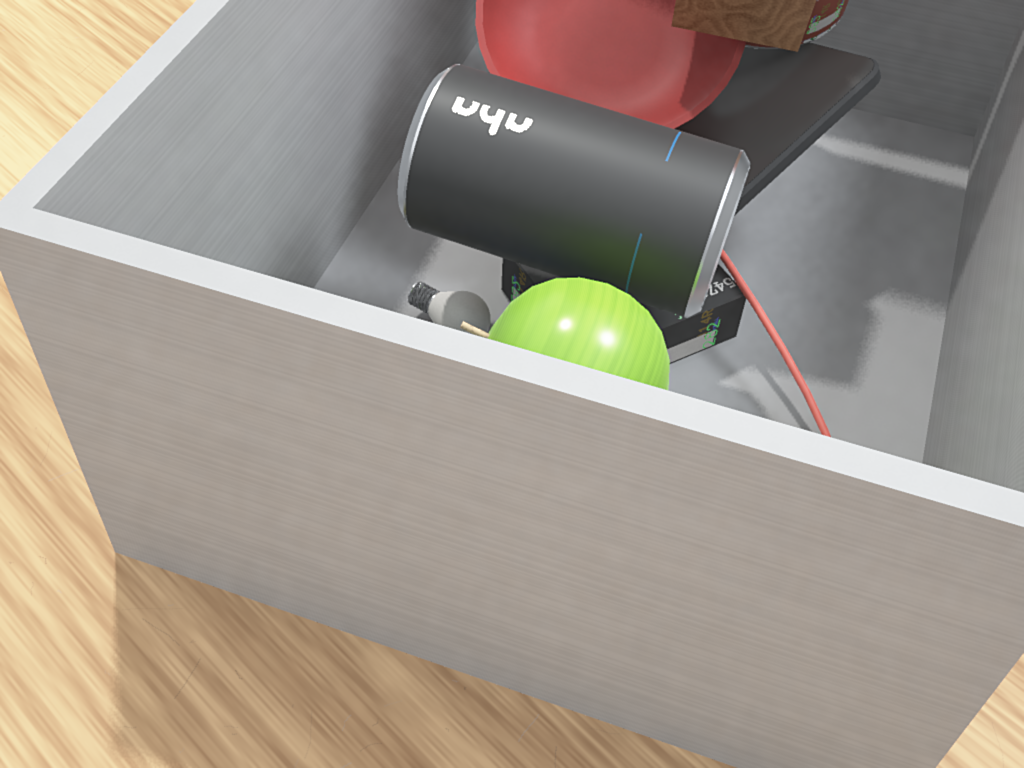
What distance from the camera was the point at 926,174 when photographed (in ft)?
2.032

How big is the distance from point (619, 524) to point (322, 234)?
26.5cm

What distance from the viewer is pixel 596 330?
15.22 inches

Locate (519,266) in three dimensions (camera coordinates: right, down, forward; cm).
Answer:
(0.3, -5.2, 52.4)

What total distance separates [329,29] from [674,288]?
0.600 feet

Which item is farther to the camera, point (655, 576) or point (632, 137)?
point (632, 137)

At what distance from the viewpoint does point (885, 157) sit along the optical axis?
2.058 ft

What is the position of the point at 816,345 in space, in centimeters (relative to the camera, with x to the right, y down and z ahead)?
(13.8, -1.7, 53.8)

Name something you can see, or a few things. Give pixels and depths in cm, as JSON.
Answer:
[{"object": "bulb", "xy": [451, 307], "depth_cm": 51.3}]

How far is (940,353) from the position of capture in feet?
1.754

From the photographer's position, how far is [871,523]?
0.292 meters

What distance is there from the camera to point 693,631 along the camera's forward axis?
35.6cm

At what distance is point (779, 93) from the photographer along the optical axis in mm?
524

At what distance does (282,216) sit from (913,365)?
0.285m

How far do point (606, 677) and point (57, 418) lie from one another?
0.259m

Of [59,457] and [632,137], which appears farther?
[59,457]

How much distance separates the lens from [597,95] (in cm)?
51.7

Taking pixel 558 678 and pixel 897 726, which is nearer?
pixel 897 726
